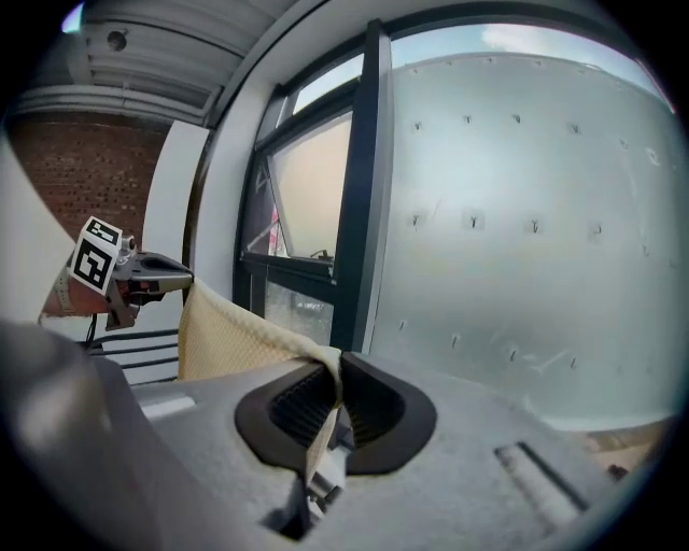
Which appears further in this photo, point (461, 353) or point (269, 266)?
point (269, 266)

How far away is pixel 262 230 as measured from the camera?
39.84 inches

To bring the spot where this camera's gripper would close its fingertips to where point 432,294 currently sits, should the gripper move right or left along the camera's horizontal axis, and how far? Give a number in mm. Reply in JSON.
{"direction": "right", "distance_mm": 257}

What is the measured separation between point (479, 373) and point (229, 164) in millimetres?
1508

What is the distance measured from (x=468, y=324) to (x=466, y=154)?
461 mm

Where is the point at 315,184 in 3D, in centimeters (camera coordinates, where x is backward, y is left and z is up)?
(-72.2, 11.9, 42.1)

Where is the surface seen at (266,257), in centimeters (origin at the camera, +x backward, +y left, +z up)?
(-74.3, 35.8, 6.9)

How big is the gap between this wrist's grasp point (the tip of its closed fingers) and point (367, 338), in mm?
427

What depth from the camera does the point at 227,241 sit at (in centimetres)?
89.7

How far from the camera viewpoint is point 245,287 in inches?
39.16

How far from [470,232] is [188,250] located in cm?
131.3

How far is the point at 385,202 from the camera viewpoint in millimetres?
440

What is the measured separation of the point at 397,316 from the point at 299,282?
35.8 centimetres

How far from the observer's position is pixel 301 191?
31.26 inches

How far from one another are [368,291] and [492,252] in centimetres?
33.9

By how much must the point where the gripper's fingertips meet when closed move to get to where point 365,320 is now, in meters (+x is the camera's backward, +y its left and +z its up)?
(-0.357, -0.080, -0.088)

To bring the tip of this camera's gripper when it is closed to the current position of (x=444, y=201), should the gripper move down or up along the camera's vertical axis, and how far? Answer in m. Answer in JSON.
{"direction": "up", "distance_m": 0.244}

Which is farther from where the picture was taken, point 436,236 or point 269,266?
point 269,266

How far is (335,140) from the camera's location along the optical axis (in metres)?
0.63

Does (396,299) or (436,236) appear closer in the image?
(436,236)

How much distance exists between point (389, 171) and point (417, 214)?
0.15 meters

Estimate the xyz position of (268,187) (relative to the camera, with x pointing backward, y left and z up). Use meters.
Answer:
(-0.978, 0.487, 0.571)

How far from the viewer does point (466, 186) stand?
1.104 ft

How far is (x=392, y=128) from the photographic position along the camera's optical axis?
412 mm

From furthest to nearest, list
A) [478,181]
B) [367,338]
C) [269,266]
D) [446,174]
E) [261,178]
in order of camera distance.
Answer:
1. [261,178]
2. [269,266]
3. [367,338]
4. [446,174]
5. [478,181]

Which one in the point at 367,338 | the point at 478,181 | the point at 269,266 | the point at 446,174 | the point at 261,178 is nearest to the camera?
the point at 478,181

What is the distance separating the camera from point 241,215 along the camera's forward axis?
92.4 centimetres
